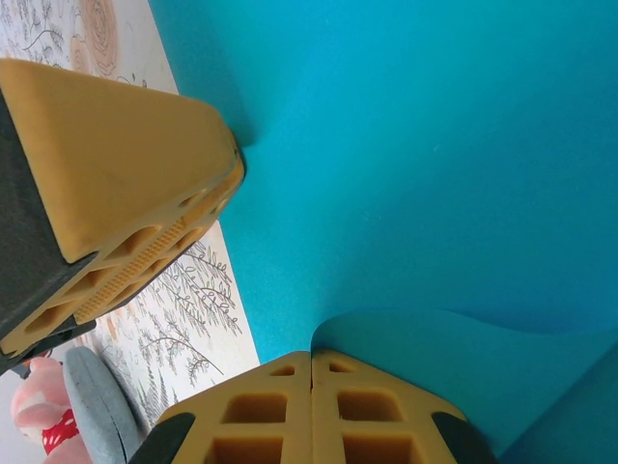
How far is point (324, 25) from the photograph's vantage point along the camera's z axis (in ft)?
0.216

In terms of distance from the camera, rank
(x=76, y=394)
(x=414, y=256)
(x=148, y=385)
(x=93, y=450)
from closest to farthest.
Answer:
(x=414, y=256) < (x=148, y=385) < (x=93, y=450) < (x=76, y=394)

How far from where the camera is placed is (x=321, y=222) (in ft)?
0.266

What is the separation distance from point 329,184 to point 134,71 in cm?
10.0

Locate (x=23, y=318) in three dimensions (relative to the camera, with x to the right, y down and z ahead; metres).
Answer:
(-0.050, 0.015, 0.065)

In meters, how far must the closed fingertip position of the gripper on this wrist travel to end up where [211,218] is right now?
0.049

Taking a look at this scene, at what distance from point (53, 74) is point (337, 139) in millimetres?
49

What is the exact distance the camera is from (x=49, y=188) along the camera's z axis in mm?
60

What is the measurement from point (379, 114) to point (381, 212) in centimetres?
1.7

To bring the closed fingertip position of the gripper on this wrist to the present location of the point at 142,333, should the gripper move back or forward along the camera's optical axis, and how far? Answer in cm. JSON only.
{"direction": "forward", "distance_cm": 13.2}

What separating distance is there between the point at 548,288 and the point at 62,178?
7.4cm

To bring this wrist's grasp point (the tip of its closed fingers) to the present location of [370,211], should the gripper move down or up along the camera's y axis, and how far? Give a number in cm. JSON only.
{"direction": "up", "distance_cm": 3.8}

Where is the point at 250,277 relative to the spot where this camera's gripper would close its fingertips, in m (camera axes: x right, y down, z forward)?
(-0.018, -0.021, 0.016)

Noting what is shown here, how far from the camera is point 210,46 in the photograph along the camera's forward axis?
93 mm

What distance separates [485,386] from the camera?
6.1 centimetres

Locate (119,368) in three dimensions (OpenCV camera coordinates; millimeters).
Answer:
(-162, 117, 321)

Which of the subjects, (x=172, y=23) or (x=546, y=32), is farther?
(x=172, y=23)

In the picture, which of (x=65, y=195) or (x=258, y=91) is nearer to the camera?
(x=65, y=195)

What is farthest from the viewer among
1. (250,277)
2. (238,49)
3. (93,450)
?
(93,450)

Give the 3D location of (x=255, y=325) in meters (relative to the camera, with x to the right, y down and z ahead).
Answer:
(-0.016, 0.028, 0.115)

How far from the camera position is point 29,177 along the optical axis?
0.060 m

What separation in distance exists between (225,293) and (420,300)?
7.5 cm

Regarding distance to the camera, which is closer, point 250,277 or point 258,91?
point 258,91

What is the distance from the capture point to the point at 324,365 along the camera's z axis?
81 mm

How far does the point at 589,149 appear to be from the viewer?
0.139 ft

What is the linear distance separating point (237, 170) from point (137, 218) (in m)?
0.032

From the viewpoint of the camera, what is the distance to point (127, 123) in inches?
2.73
